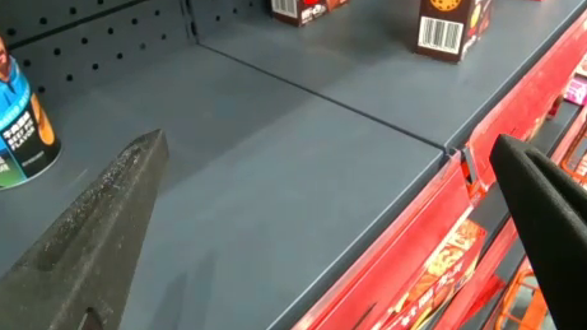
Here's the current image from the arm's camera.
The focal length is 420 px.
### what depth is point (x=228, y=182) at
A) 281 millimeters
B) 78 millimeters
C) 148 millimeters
A) 281 millimeters

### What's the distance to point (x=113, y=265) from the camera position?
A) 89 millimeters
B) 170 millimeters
A) 89 millimeters

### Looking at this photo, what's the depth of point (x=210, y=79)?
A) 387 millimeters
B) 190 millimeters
A) 387 millimeters

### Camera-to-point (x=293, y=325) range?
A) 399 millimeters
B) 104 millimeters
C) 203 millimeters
C) 203 millimeters

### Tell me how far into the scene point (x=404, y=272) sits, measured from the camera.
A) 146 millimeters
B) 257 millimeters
B) 257 millimeters

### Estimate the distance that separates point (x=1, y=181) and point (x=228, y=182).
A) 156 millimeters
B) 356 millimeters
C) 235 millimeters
A) 156 millimeters

